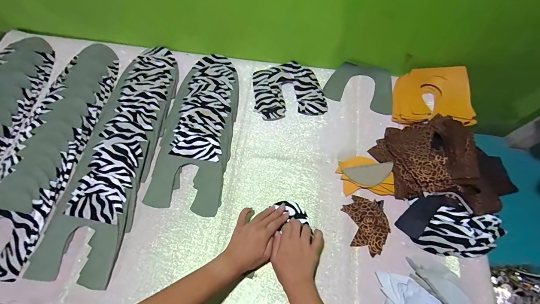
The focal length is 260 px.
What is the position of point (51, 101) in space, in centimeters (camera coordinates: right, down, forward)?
(-52.5, -12.0, 63.0)

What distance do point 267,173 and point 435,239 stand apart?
0.345 meters

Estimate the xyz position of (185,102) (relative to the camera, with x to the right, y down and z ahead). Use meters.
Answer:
(-0.202, -0.119, 0.628)

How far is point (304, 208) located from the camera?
53.6cm

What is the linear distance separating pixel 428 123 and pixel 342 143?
18.9 cm

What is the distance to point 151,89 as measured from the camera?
2.125 feet

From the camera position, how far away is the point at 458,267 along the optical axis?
0.469 meters

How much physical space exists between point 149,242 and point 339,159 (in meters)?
0.423

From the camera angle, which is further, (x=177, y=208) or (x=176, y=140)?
(x=176, y=140)

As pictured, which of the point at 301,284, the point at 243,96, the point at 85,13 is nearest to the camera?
the point at 301,284

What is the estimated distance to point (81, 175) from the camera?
1.825ft

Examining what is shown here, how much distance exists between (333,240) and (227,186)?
23.9 cm

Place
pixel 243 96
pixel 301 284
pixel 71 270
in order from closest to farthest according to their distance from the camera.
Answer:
pixel 301 284
pixel 71 270
pixel 243 96

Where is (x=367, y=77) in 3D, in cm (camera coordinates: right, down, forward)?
(24.7, -18.8, 66.5)

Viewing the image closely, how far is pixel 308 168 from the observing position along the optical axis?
57.5cm

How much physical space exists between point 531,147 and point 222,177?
31.13 inches

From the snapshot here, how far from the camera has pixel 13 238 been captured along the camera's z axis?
49.8cm

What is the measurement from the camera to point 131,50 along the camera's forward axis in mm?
698

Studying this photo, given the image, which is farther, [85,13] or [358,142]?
[85,13]

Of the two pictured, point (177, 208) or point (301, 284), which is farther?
point (177, 208)

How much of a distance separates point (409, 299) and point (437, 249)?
10.8cm

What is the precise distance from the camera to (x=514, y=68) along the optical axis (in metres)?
0.618

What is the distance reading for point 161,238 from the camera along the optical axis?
51.3cm
